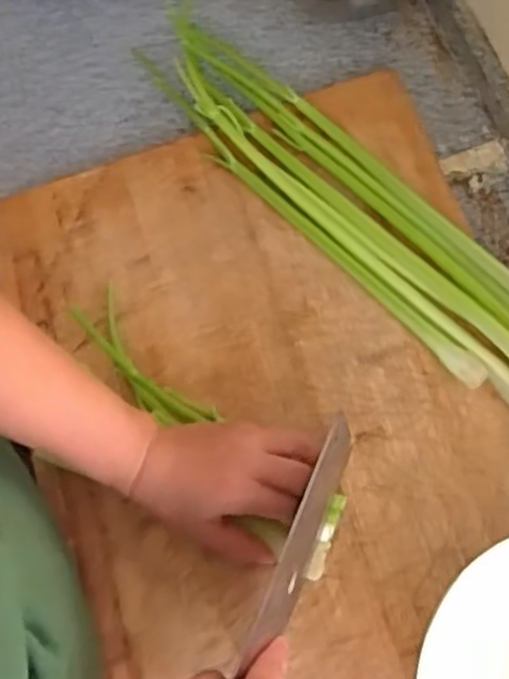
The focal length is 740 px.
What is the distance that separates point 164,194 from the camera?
0.667 metres

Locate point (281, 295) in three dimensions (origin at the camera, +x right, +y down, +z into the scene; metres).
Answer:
(0.023, -0.038, 0.631)

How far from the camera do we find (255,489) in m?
0.533

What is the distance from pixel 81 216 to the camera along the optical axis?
2.218ft

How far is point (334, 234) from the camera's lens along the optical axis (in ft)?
2.072

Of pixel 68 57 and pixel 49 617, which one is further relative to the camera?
pixel 68 57

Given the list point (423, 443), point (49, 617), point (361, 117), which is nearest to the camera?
point (49, 617)

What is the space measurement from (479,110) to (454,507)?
0.357 meters

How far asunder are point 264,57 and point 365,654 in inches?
20.61

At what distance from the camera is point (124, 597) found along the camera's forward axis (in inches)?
23.67

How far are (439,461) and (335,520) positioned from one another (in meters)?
0.090

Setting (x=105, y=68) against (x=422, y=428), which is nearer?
(x=422, y=428)

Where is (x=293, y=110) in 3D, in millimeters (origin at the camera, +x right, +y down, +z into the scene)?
(35, -209, 659)

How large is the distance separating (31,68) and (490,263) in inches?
19.57

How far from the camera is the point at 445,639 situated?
19.08 inches

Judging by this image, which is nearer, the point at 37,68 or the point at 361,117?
the point at 361,117

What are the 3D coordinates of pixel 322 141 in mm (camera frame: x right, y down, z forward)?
(61, -177, 648)

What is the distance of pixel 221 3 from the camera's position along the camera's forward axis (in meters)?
0.738

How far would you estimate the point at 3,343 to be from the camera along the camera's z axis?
0.459m

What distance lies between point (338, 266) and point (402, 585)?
0.248 metres

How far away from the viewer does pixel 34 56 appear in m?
0.754

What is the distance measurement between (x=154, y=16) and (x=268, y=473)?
483 mm

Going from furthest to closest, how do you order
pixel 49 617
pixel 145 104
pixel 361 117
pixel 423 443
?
pixel 145 104 > pixel 361 117 > pixel 423 443 > pixel 49 617
